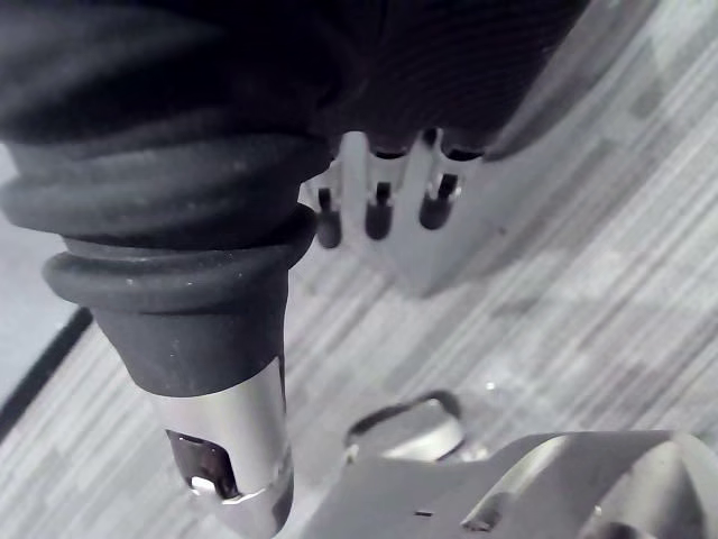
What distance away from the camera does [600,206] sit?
1.659 ft

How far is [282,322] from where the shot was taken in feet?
0.250

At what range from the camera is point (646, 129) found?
0.505m

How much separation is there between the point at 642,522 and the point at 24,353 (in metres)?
1.014

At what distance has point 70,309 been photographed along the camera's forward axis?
737 mm

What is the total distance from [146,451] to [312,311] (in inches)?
17.61

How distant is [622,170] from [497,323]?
0.963 feet

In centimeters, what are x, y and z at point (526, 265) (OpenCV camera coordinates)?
(26.9, -2.6, 51.9)

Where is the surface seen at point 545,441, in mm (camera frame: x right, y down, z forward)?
(81, 66, 140)

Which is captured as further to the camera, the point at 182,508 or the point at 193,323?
the point at 182,508

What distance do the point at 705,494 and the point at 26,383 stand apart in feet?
3.639

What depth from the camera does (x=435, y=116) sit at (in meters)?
0.086

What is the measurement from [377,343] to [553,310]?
0.266 m

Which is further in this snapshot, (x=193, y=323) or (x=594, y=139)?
(x=594, y=139)

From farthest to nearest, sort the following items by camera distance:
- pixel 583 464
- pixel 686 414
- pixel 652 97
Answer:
pixel 652 97 > pixel 686 414 > pixel 583 464

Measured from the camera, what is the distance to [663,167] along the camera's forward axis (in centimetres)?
48.9

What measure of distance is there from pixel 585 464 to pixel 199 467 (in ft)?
0.402

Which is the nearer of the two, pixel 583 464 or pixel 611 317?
pixel 583 464

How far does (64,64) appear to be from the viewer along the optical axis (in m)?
0.039

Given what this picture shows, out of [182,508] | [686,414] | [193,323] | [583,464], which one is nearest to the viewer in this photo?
[193,323]

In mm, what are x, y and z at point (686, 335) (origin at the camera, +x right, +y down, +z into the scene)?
(440, 69, 442)

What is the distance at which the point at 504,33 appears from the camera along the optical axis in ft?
0.216

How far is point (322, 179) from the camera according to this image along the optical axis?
147mm
